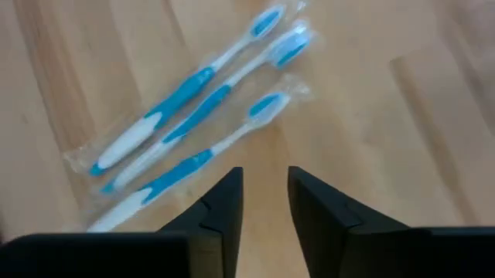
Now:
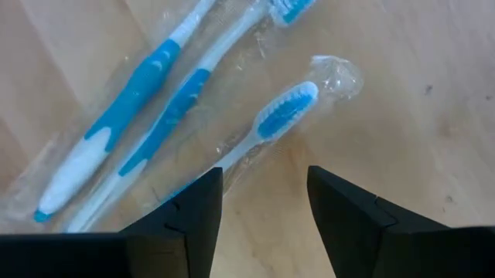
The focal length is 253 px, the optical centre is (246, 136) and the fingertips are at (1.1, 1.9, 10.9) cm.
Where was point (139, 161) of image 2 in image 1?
[178, 135]
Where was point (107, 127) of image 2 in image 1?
[160, 112]
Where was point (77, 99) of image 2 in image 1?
[142, 93]
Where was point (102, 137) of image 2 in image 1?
[156, 118]
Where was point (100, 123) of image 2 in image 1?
[157, 108]
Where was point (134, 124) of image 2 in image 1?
[177, 113]
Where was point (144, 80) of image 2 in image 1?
[190, 86]
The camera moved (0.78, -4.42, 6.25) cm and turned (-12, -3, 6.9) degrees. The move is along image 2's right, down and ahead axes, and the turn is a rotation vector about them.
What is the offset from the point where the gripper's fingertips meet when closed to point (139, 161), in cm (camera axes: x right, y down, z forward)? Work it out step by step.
Match in image 1: (178, 135)
Lens distortion: small
With the camera's turn undone = (178, 135) rotated by (12, 3, -6.9) degrees = (188, 89)
Shift in y = 89 - 161 = -72 px
Pixels from centre = 89 - 136 = -47 px
Depth = (focal length * move down - pixels from centre * move ahead) / shift = (253 * (-4.42) - (-47) * 6.25) / (-72) = (-1118.26 - (-293.75)) / (-72) = -824.51 / (-72) = 11.5 cm
Right of the camera = (x - centre x) * depth / focal length = (139 - 246) * 11.5 / 253 = -4.9 cm
Down from the camera = (y - centre y) * depth / focal length = (161 - 136) * 11.5 / 253 = 1.1 cm
Offset = (right, down, depth) - fingertips = (-4.9, 1.1, 11.5) - (1.1, 1.9, 10.9) = (-6.0, -0.8, 0.6) cm
Between the fingers? no
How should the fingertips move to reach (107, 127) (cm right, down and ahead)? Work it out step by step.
Match in image 1: (160, 112)
Lens distortion: small
With the camera's turn undone = (160, 112) rotated by (12, 3, -6.9) degrees = (166, 68)
Shift in x = 166 - 107 = 59 px
Pixels from centre = 166 - 246 = -80 px
Depth = (focal length * move right - pixels from centre * move ahead) / shift = (253 * 0.78 - (-80) * 6.25) / 59 = (197.34 - (-500)) / 59 = 697.34 / 59 = 11.8 cm
Right of the camera = (x - centre x) * depth / focal length = (107 - 246) * 11.8 / 253 = -6.5 cm
Down from the camera = (y - centre y) * depth / focal length = (127 - 136) * 11.8 / 253 = -0.4 cm
Offset = (right, down, depth) - fingertips = (-6.5, -0.4, 11.8) - (1.1, 1.9, 10.9) = (-7.6, -2.3, 0.9) cm
Between the fingers? no
